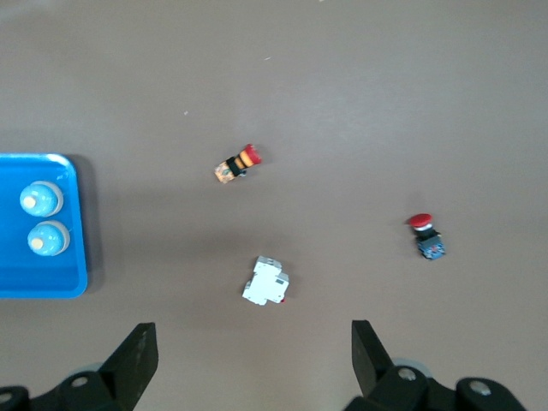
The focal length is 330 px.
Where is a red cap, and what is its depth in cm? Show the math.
Position in the image: (419, 220)
Edge pixels: (411, 224), (430, 215)
Apparent size = sqrt((430 - 411)^2 + (224 - 215)^2) = 21 px
Physical size ≈ 3.5 cm
Depth = focal length * physical size / apparent size = 330 * 3.5 / 21 = 55.0 cm
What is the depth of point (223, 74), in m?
0.559
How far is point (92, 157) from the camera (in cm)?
58.9
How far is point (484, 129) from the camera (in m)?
0.563
